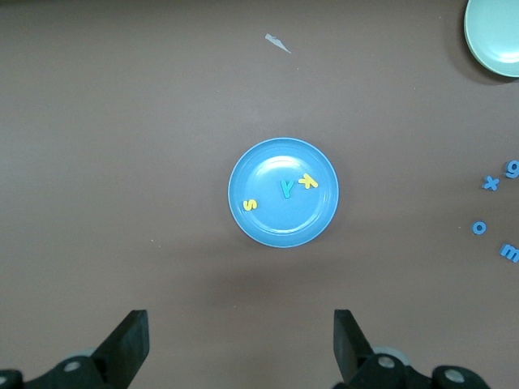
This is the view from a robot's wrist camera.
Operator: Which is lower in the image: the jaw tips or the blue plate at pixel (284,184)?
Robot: In the image, the jaw tips appear lower than the blue plate at pixel (284,184).
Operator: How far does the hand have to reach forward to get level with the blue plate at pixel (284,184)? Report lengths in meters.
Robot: 0.418 m ahead.
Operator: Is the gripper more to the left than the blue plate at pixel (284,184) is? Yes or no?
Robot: yes
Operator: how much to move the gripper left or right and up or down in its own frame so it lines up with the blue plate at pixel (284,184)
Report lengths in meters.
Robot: You'd move 0.050 m right and 0.051 m up.
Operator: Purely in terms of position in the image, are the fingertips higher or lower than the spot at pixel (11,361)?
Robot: In the image, the fingertips appear higher than the spot at pixel (11,361).
